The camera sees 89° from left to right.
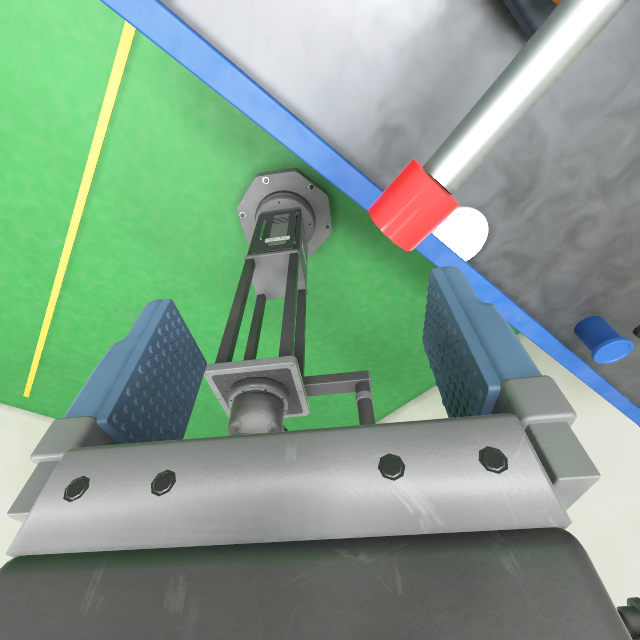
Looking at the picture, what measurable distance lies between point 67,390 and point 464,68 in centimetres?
266.8

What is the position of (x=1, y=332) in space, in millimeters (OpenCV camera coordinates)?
(-1761, 69, 1802)

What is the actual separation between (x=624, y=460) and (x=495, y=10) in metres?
1.617

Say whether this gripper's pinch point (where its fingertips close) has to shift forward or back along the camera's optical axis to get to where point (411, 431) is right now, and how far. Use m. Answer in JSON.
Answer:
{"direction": "back", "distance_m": 0.068}

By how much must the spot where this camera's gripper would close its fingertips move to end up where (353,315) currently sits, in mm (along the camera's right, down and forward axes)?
(187, -25, 1627)

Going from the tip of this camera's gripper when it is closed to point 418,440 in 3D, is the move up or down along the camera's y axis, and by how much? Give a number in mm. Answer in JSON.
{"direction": "down", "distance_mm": 22}

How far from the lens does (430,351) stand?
0.127 m

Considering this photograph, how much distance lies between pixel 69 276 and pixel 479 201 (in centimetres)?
180.1

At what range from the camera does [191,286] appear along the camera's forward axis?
63.61 inches

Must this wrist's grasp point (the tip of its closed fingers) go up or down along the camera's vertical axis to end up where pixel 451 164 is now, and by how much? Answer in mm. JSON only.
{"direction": "up", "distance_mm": 112}

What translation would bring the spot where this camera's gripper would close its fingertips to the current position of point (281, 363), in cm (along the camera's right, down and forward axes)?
(-6.9, 8.4, 50.4)

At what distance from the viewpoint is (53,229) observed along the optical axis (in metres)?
1.406

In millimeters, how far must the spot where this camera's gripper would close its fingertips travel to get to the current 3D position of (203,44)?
387

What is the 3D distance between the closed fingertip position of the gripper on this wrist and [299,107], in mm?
380

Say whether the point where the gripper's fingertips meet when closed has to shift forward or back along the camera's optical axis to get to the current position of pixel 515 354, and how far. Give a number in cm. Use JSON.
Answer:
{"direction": "back", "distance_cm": 5.0}

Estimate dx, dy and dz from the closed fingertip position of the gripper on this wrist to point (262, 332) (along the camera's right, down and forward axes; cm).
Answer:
(-31.7, 7.0, 170.1)

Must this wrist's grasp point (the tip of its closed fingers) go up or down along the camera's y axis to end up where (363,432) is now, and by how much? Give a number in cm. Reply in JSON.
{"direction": "down", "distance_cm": 2.2}

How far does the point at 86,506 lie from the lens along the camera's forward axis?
0.200 ft

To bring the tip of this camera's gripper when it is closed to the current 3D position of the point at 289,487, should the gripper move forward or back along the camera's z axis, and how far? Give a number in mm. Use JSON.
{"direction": "back", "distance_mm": 73}

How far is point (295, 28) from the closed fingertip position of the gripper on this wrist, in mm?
390
